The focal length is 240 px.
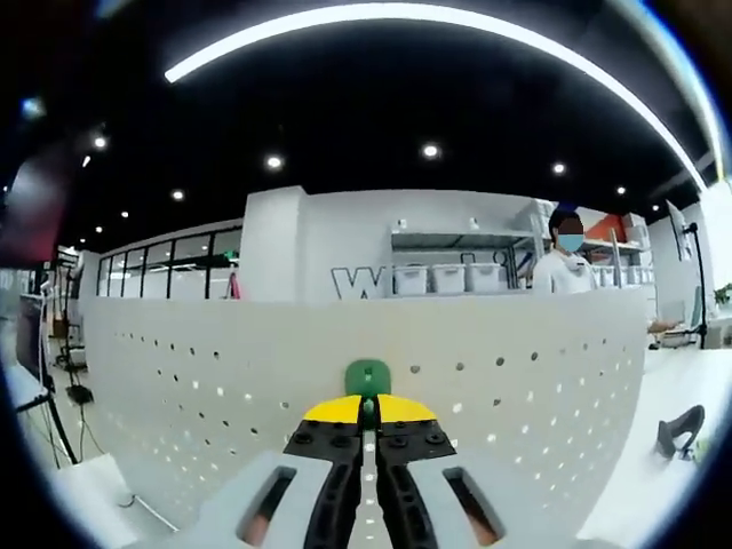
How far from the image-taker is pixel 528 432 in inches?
4.43

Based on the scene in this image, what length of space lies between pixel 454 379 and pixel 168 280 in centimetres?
487.9

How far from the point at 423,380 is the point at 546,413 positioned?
0.318 feet

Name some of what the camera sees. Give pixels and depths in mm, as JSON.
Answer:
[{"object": "white perforated metal mounting plate", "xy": [207, 378], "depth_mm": 133}]

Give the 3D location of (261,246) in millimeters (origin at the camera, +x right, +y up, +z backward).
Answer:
(-1186, 397, -2454)

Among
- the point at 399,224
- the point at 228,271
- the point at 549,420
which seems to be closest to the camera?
the point at 549,420

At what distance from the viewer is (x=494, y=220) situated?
2.674 meters

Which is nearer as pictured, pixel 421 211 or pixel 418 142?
pixel 418 142

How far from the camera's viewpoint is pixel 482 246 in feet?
8.036

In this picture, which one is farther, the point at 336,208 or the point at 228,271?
the point at 228,271

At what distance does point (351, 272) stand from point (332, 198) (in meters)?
0.963

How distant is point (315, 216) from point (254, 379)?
2.803m

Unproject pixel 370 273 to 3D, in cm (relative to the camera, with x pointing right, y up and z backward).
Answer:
(0.8, 9.2, -259.8)

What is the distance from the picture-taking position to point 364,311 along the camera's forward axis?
13.1 cm

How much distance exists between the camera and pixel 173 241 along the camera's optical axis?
3385 millimetres

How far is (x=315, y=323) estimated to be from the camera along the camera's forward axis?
132 mm

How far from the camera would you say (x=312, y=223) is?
2.729 meters

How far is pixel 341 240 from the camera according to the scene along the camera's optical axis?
8.779 ft
